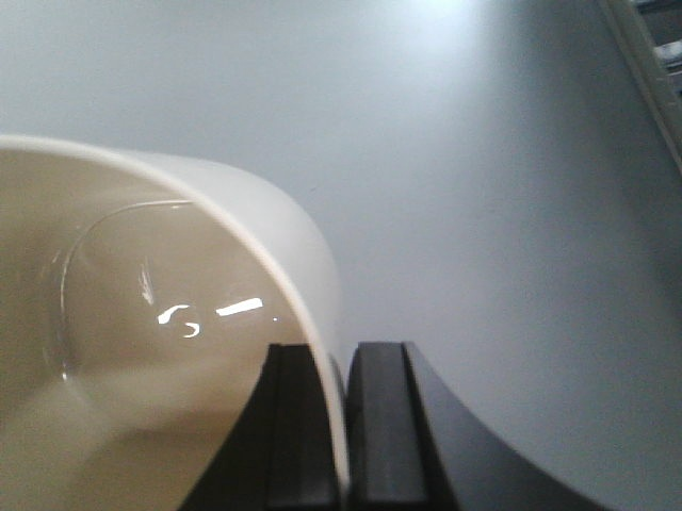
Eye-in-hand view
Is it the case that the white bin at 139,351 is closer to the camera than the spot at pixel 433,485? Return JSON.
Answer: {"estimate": false}
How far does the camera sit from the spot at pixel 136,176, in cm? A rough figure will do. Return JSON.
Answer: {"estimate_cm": 15}
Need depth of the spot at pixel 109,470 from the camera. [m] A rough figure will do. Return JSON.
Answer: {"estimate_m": 0.16}
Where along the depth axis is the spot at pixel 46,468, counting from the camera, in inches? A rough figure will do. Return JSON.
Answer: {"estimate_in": 6}
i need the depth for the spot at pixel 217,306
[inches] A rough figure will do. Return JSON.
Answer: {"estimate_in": 7}
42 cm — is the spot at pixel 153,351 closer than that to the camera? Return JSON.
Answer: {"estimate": true}
